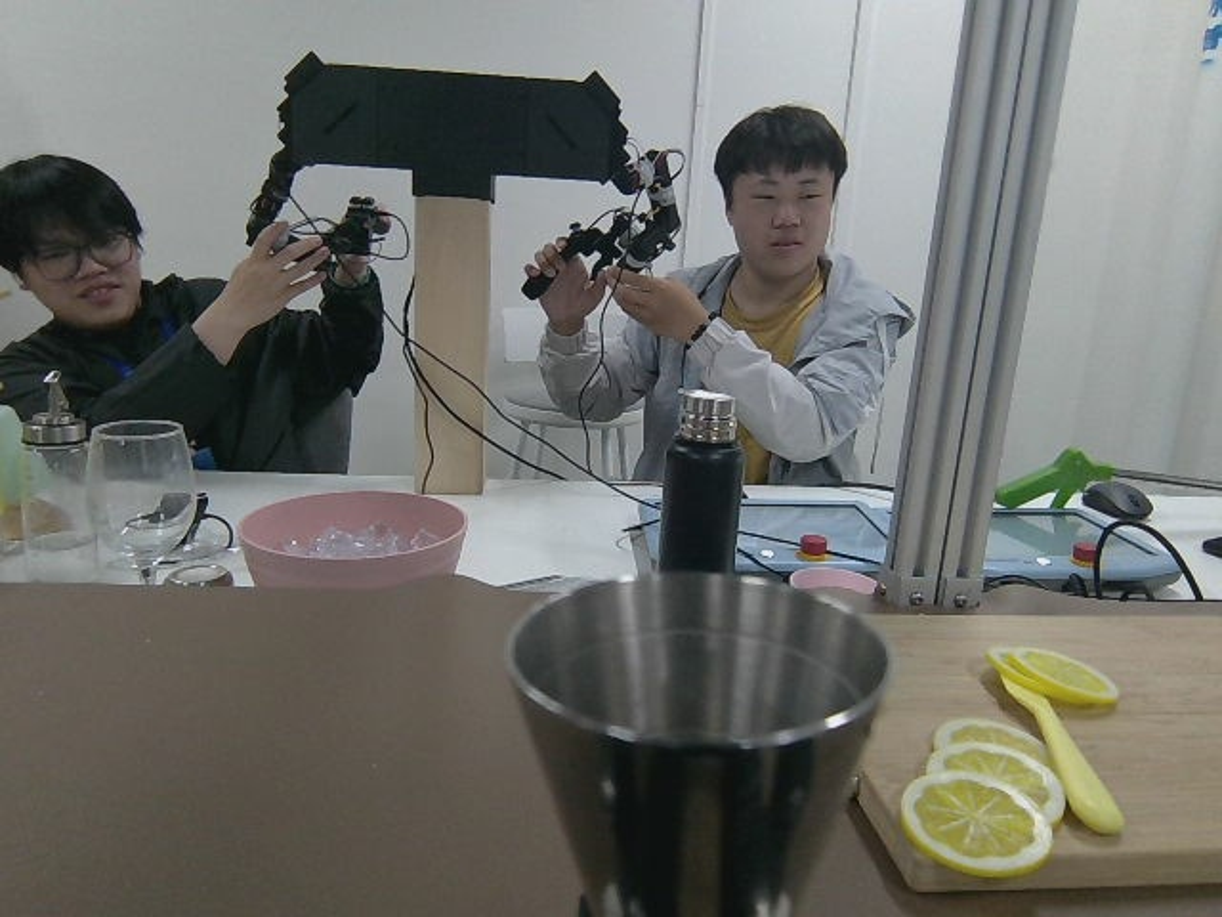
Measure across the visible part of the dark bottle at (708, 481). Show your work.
Actual span ≈ 6.6 cm
Edge pixels: (665, 479), (741, 484)
Span in pixels = √((741 − 665)² + (484 − 479)²) = 76 px
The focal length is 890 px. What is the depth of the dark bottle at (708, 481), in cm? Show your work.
Distance from the camera = focal length × actual span / span in pixels = 890 × 6.6 / 76 = 77.3 cm
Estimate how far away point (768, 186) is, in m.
1.354
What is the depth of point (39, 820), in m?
0.372
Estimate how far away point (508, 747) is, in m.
0.444
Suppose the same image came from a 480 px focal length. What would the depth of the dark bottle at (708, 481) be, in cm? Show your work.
Distance from the camera = focal length × actual span / span in pixels = 480 × 6.6 / 76 = 41.7 cm
